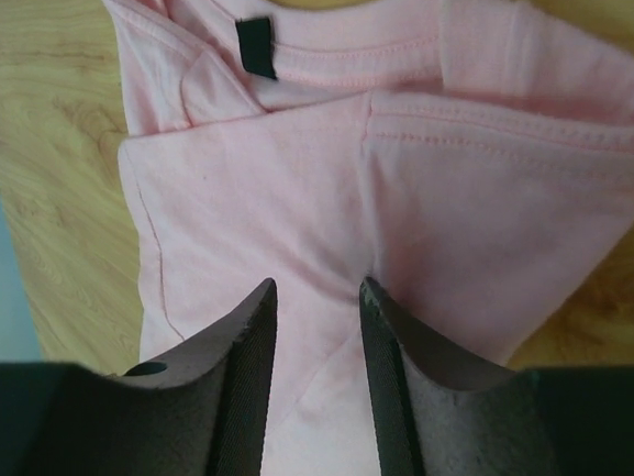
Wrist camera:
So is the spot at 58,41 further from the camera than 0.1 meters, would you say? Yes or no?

yes

